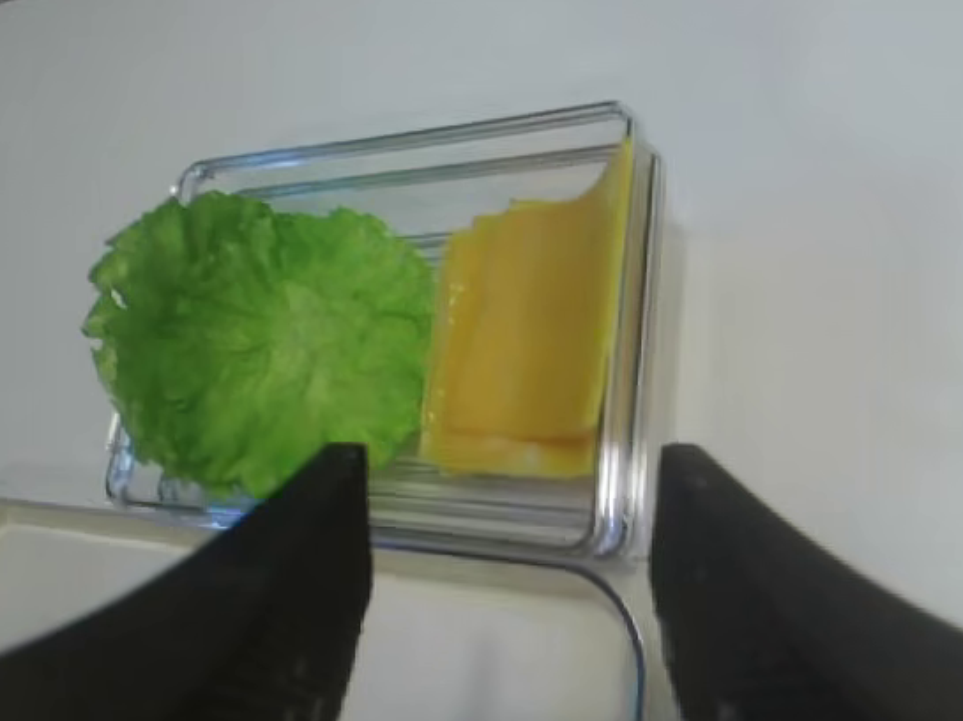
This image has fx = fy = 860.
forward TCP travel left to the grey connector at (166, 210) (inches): grey connector not found
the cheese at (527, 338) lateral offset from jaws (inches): right 0.2
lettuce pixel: (253, 338)
